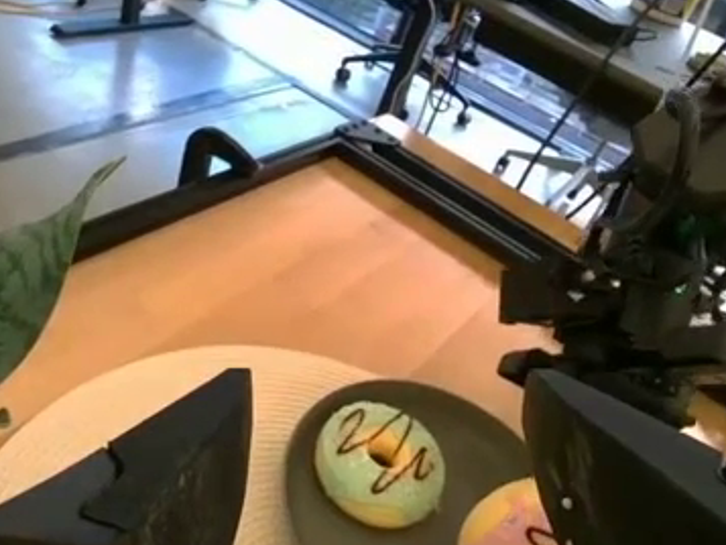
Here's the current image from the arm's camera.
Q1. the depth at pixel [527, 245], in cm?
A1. Approx. 85.2 cm.

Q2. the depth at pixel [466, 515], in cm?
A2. Approx. 43.4 cm.

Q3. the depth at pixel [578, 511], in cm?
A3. Approx. 8.5 cm.

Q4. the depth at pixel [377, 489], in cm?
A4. Approx. 38.7 cm.

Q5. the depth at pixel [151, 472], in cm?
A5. Approx. 6.8 cm.

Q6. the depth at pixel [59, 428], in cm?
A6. Approx. 37.9 cm.

